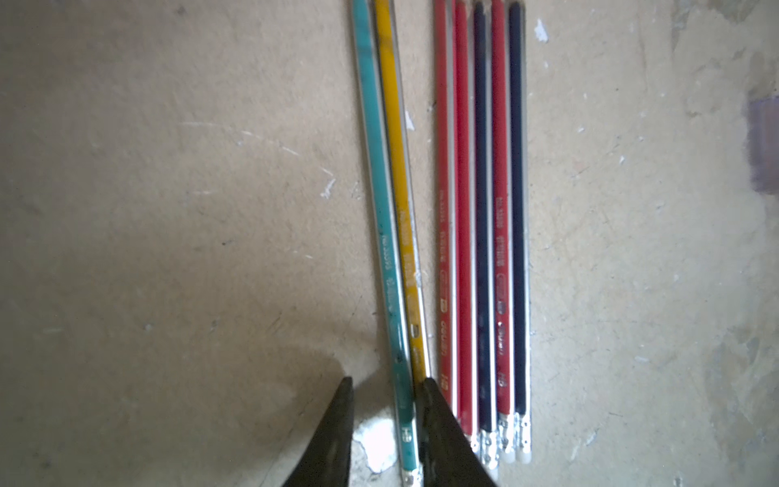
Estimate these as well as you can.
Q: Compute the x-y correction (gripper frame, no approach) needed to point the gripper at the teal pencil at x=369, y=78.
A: Left by 6 millimeters; up by 92 millimeters.
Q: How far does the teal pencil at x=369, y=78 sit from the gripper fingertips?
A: 103 millimeters.
